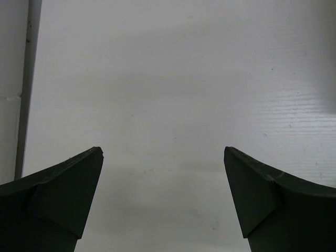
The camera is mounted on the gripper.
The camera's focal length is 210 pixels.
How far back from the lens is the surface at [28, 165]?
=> Approx. 30.2 centimeters.
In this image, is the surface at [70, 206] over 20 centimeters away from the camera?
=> Nope.
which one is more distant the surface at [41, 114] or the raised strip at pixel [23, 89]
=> The raised strip at pixel [23, 89].
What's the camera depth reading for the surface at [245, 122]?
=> Approx. 21.4 centimeters.
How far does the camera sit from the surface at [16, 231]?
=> Approx. 6.9 centimeters.
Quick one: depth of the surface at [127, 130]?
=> Approx. 25.6 centimeters.
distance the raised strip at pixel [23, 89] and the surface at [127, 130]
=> Approx. 29.3 centimeters.
